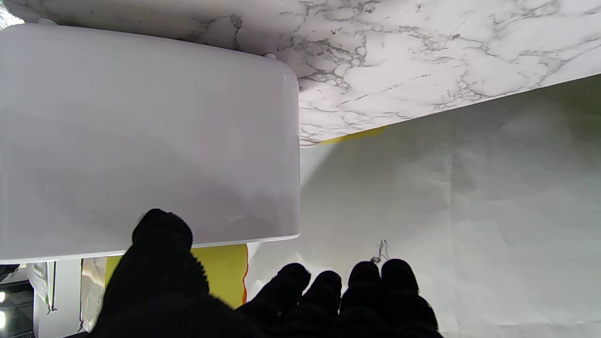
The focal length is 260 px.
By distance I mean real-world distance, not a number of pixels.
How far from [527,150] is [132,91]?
62.8cm

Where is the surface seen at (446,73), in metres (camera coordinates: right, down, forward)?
(0.170, -0.119, 0.286)

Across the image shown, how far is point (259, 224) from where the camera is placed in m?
0.201

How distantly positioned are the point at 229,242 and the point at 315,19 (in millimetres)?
182

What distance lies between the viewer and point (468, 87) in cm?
32.3

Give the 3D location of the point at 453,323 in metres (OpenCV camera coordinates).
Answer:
(0.312, 0.281, 0.498)

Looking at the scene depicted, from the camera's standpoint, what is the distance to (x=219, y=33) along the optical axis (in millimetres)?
205

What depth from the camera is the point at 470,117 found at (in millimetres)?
551

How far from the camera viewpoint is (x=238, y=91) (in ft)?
0.669

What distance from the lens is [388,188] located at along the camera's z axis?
2.144 ft

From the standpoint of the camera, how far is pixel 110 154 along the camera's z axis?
0.167 meters

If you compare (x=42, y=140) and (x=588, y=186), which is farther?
(x=588, y=186)

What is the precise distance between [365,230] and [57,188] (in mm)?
616

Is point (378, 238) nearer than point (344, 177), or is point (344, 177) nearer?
point (378, 238)

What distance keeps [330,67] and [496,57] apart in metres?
0.168

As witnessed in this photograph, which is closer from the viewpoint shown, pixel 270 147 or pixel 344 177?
pixel 270 147

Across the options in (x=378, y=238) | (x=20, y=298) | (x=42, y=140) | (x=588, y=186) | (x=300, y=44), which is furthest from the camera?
(x=20, y=298)

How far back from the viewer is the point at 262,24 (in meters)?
0.198

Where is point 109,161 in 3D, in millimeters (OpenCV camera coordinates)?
(-121, -12, 166)

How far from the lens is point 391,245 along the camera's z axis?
0.606m

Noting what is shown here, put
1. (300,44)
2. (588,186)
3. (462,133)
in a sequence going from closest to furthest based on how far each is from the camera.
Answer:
(300,44) → (588,186) → (462,133)

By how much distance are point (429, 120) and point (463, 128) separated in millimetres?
82

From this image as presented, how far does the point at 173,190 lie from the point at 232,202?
41mm
